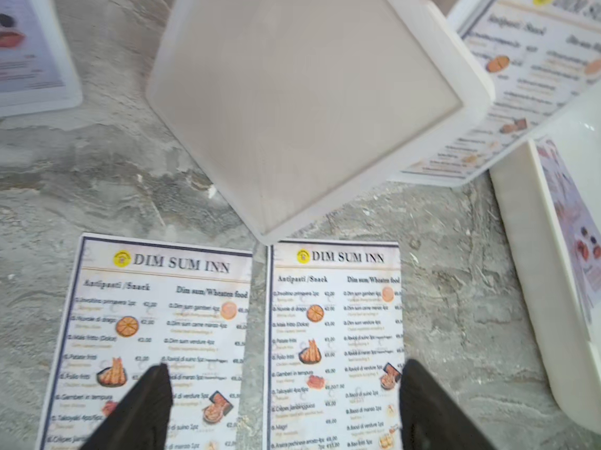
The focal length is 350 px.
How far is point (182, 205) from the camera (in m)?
0.306
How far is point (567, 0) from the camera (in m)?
0.222
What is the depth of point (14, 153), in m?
0.274
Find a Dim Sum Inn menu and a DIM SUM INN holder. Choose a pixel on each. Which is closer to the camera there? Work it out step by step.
Dim Sum Inn menu: pixel (158, 299), depth ≈ 28.2 cm
DIM SUM INN holder: pixel (315, 79), depth ≈ 20.2 cm
Compare the depths: 20.2 < 28.2
Closer to the camera: DIM SUM INN holder
